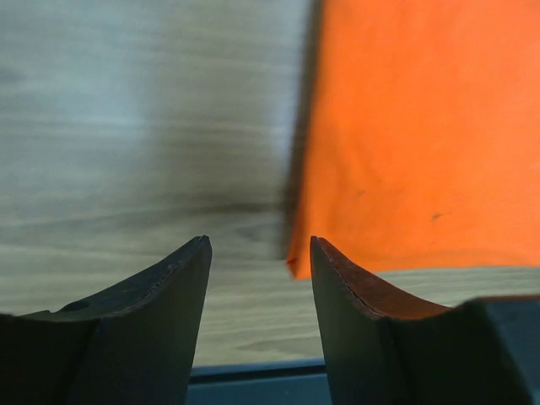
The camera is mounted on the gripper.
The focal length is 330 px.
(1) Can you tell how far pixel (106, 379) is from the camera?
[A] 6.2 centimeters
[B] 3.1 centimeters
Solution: [A] 6.2 centimeters
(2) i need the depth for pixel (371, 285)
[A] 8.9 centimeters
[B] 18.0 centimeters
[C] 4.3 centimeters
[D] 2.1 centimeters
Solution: [A] 8.9 centimeters
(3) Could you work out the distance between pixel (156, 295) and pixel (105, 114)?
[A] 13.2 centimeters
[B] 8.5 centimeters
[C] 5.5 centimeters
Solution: [B] 8.5 centimeters
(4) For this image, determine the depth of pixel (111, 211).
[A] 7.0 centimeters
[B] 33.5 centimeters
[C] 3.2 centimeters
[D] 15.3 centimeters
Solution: [D] 15.3 centimeters
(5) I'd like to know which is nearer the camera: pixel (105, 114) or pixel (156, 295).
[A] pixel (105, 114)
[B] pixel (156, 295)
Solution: [B] pixel (156, 295)
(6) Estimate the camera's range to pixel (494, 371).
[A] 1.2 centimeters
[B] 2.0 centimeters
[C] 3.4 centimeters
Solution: [C] 3.4 centimeters
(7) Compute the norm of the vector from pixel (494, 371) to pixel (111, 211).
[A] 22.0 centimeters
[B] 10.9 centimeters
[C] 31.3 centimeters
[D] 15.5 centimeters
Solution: [D] 15.5 centimeters
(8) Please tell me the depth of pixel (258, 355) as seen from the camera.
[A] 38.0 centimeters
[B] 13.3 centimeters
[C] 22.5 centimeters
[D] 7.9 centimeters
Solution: [C] 22.5 centimeters
